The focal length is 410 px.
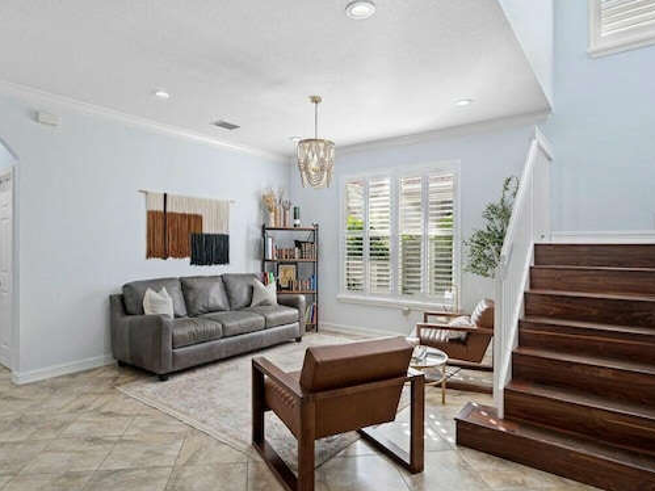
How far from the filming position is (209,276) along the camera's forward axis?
5344 mm

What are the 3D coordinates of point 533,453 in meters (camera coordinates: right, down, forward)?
(1.22, 1.24, 2.51)

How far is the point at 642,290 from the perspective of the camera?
3.19m

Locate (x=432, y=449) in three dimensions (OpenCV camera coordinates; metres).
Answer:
(0.68, 1.34, 2.73)

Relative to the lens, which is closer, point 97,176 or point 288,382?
point 288,382

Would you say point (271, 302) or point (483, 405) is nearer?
point (483, 405)

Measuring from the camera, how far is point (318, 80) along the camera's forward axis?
3591mm

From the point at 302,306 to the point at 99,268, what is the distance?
2.57m

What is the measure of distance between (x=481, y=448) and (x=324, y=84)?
10.1ft

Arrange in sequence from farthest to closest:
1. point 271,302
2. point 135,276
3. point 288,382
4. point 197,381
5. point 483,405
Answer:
point 271,302
point 135,276
point 197,381
point 483,405
point 288,382

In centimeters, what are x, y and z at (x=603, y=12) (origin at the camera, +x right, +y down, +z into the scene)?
(293, -249, 457)

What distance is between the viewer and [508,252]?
9.31ft

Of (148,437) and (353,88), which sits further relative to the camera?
(353,88)

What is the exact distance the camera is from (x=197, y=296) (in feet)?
16.2

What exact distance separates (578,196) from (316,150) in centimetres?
294

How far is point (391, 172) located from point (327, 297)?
211 cm

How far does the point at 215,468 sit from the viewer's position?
2427mm

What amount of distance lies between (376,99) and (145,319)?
318 cm

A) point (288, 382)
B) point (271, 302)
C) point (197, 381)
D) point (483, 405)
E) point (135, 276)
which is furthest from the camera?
point (271, 302)

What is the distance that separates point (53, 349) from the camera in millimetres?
3922

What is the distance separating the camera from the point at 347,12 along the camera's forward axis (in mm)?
2574

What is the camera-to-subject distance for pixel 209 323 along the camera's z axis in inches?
169

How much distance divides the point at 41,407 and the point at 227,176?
3596 millimetres
